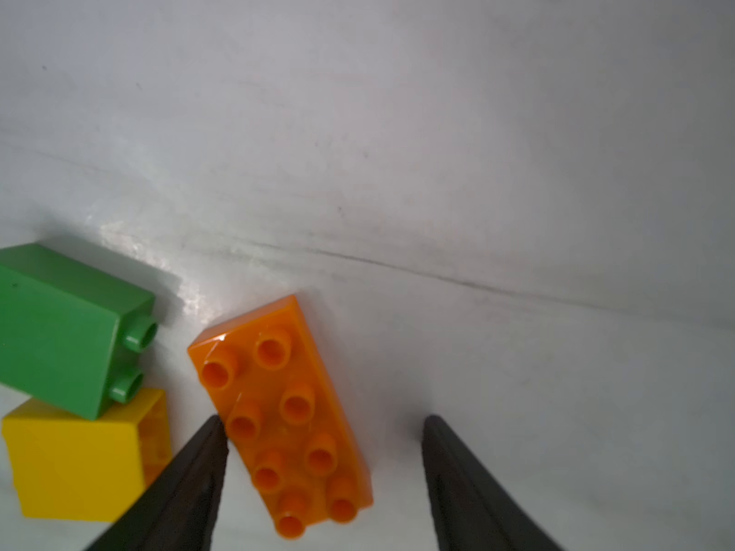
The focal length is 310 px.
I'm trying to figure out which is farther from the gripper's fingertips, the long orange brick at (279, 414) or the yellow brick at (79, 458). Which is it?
the yellow brick

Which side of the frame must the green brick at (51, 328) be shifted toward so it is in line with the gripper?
right

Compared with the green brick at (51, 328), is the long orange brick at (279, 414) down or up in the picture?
down

